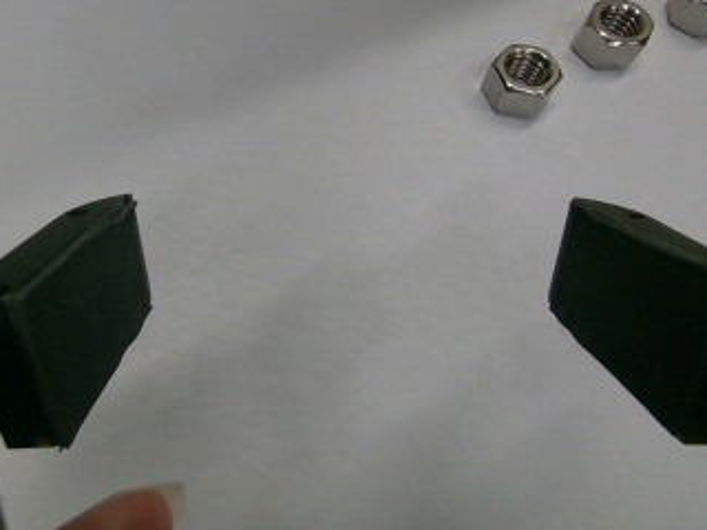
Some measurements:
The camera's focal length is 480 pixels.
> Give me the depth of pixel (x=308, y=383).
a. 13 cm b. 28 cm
a. 13 cm
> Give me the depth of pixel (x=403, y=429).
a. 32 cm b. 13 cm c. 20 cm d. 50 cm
b. 13 cm
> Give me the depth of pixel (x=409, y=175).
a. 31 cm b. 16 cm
b. 16 cm
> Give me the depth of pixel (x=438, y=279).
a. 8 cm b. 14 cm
b. 14 cm
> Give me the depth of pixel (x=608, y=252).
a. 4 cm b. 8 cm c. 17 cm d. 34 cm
b. 8 cm
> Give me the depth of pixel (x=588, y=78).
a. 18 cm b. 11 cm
a. 18 cm
